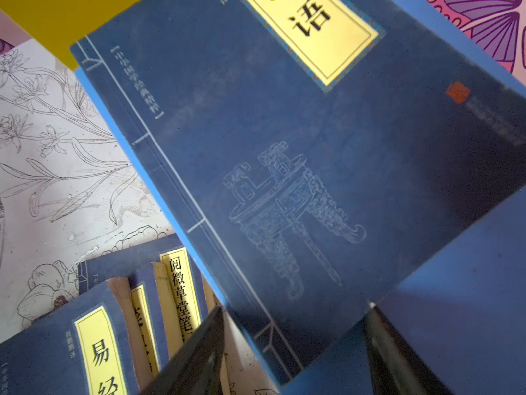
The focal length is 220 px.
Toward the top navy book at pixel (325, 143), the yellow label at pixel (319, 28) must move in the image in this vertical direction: down.
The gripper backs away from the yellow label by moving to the left.
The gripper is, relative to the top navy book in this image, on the left.
